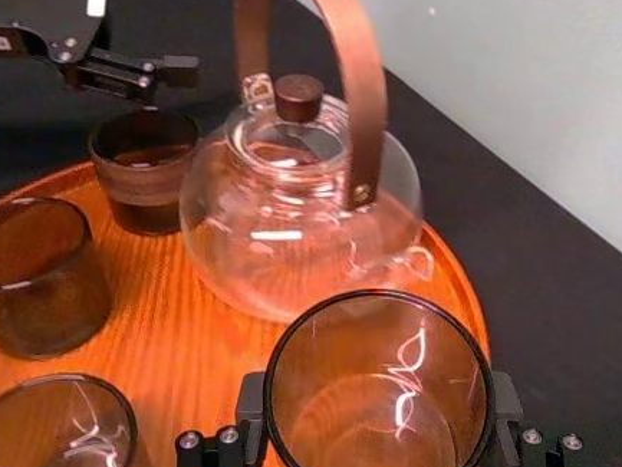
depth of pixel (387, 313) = 18.9 cm
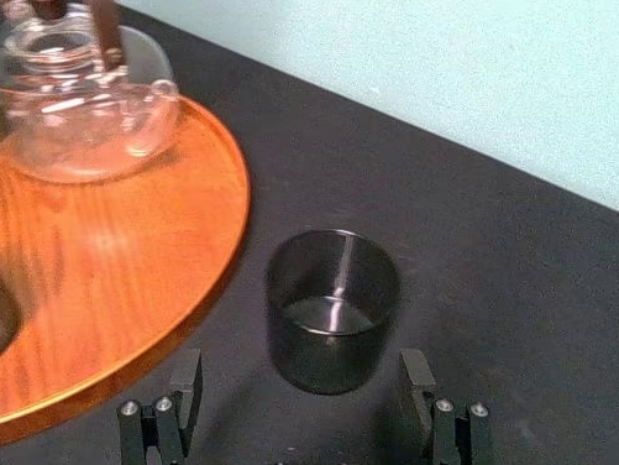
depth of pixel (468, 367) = 27.2 cm
